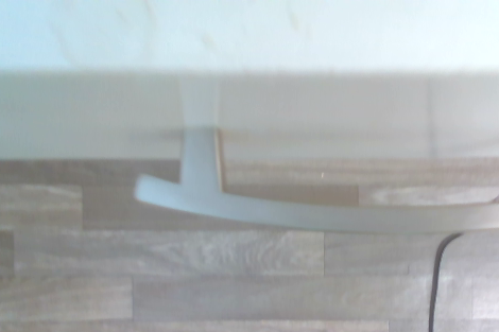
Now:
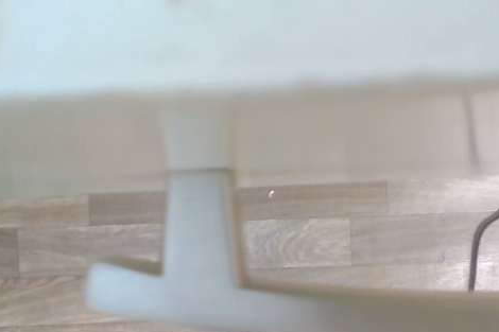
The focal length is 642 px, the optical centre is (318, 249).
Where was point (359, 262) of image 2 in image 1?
[331, 271]
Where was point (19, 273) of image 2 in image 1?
[14, 271]
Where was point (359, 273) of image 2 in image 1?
[331, 281]
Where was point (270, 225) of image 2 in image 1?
[250, 234]
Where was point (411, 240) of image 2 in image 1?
[379, 253]
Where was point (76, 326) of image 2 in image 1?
[65, 322]
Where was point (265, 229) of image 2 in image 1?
[246, 238]
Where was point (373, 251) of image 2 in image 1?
[344, 262]
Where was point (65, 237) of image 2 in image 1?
[58, 239]
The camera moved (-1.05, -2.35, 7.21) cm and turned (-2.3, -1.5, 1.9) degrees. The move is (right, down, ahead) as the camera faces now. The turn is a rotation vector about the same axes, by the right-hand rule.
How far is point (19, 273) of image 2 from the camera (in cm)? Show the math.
In image 1: (14, 271)
Lens distortion: small
Corrected for the turn = (14, 271) rotated by (2.3, 1.5, -1.9) degrees = (35, 255)
Parallax in y = 255 - 273 = -18 px
Pixels from centre = 255 - 249 = 6 px
Depth = (focal length × move down - pixels from centre × move ahead) / parallax = (642 × (-2.35) - 6 × 7.21) / (-18) = (-1508.7 - 43.26) / (-18) = -1551.96 / (-18) = 86.2 cm
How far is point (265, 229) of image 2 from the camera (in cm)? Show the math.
In image 1: (246, 238)
Lens distortion: small
Corrected for the turn = (246, 238) rotated by (2.3, 1.5, -1.9) degrees = (262, 214)
Parallax in y = 214 - 229 = -15 px
Pixels from centre = 214 - 249 = -35 px
Depth = (focal length × move down - pixels from centre × move ahead) / parallax = (642 × (-2.35) - (-35) × 7.21) / (-15) = (-1508.7 - (-252.35)) / (-15) = -1256.35 / (-15) = 83.8 cm
